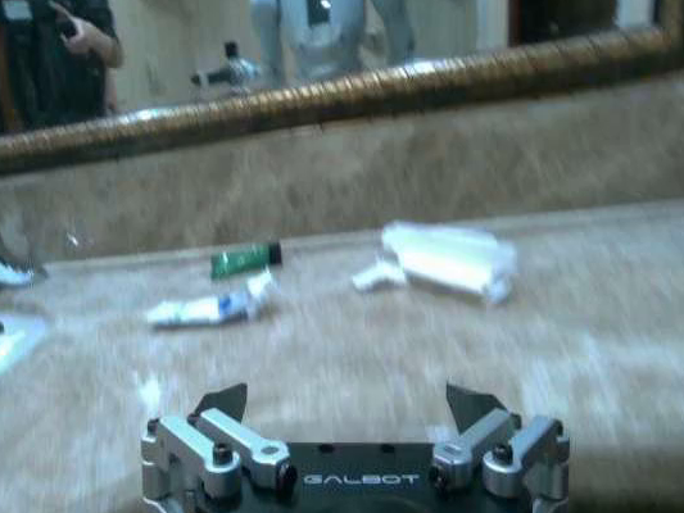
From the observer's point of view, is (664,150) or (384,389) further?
(664,150)

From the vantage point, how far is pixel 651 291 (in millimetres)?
400

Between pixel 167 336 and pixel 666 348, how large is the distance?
1.519 feet

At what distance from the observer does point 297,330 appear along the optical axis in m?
0.428

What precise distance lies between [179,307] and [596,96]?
547 millimetres

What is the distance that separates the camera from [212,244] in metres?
0.684

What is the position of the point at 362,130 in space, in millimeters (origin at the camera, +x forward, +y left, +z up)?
(594, -28, 134)

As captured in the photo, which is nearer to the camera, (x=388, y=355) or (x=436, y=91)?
(x=388, y=355)

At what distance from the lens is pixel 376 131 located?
0.593 metres

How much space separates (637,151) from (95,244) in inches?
32.57

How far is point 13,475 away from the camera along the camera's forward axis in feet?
0.996

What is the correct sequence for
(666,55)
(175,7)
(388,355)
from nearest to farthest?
(388,355)
(666,55)
(175,7)

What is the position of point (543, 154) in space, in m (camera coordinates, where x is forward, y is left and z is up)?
(0.549, -0.260, 0.099)

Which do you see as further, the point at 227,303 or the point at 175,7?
the point at 175,7

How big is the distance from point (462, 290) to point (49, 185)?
2.271 feet

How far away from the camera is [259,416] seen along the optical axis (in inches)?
12.80

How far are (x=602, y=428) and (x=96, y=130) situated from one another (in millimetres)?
715

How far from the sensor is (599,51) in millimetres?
514

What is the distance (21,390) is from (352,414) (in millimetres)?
337

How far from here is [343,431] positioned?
0.301 meters

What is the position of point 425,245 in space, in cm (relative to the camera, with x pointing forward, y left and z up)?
(49.1, -9.6, 0.9)

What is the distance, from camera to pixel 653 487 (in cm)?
25.7

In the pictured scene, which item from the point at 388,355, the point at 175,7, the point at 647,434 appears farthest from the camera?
the point at 175,7
